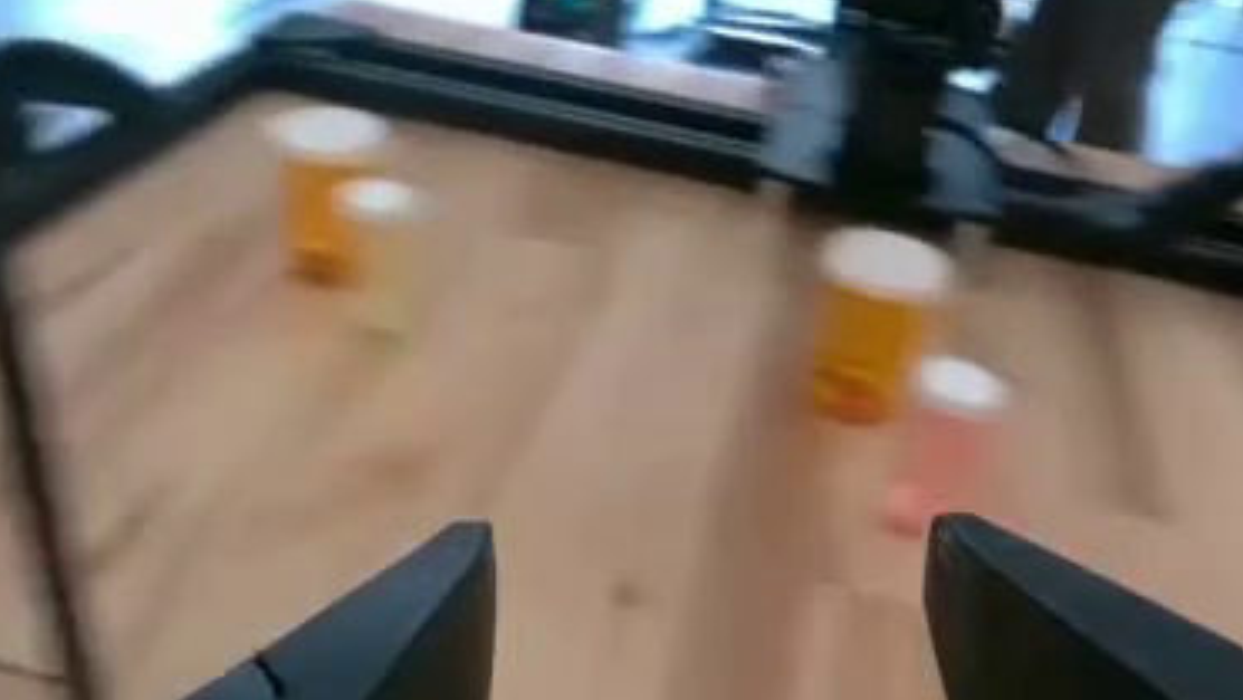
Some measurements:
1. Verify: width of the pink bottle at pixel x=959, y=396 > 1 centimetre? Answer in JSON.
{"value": true}
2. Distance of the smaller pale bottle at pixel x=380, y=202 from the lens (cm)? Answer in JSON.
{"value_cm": 41.3}
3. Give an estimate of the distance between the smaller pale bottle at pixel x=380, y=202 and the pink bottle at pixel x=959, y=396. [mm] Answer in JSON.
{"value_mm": 222}
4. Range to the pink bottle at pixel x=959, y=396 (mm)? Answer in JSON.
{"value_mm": 350}
